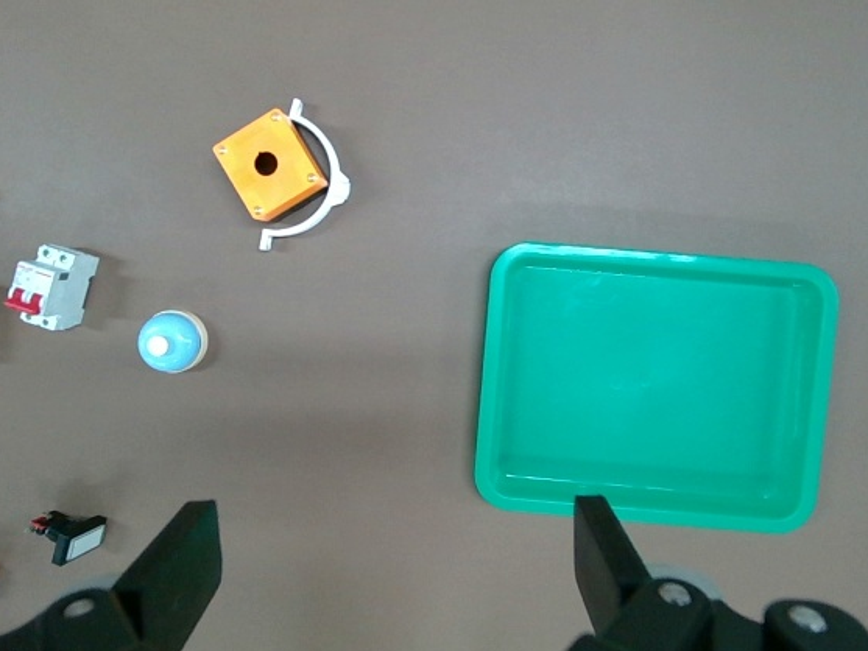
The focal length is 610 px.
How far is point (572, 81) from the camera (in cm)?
58.9
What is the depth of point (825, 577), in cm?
60.6
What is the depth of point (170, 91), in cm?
60.4
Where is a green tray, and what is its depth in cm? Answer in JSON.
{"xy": [656, 380], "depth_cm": 60.1}
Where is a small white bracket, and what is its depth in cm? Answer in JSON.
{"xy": [337, 192], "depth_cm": 59.1}
